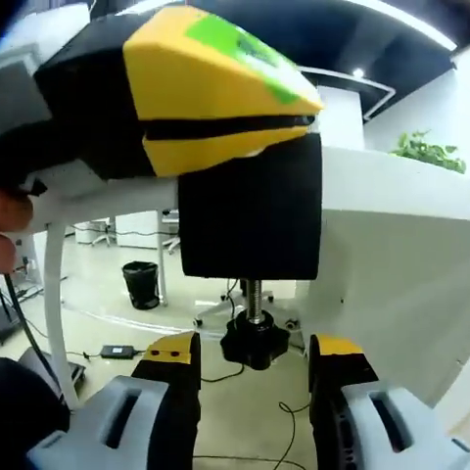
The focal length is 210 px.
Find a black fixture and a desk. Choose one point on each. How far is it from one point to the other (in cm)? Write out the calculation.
Black fixture: at (250, 210), depth: about 6.5 cm
Desk: at (404, 185), depth: about 6.5 cm
Offset in the image plane: about 6.2 cm
Depth offset = 6.5 - 6.5 = 0.0 cm
Distance = sqrt(offset in the image plane^2 + depth offset^2) = sqrt(6.2^2 + 0.0^2) = 6.2 cm
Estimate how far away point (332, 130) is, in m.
2.621
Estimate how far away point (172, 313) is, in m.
1.211
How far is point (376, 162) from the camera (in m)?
0.065
